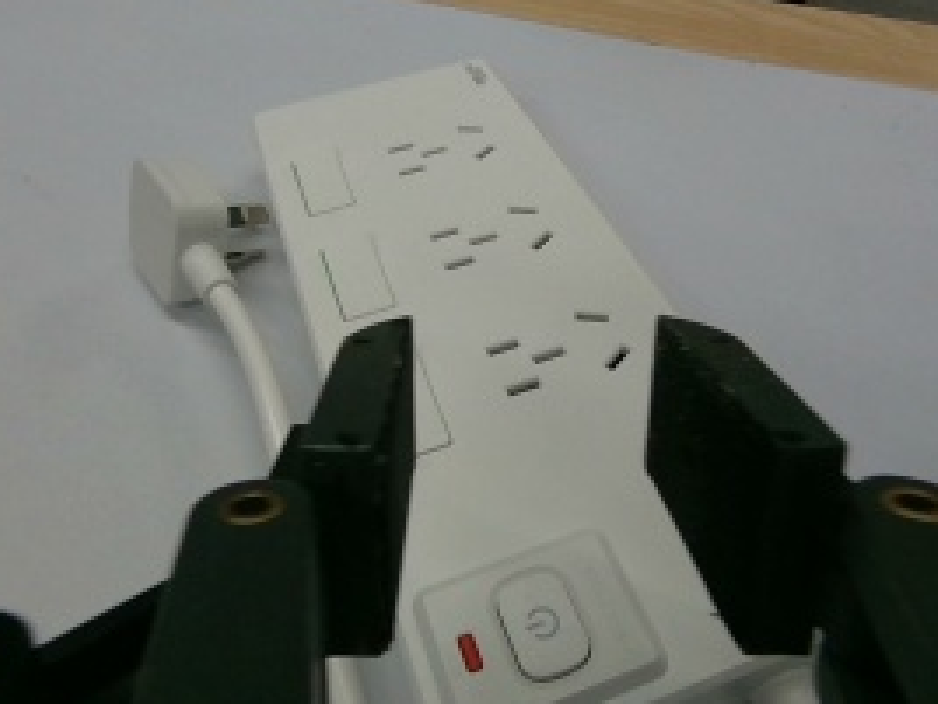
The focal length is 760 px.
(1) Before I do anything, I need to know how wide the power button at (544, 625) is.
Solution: 0.5 inches
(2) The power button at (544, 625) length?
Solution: 0.7 inches
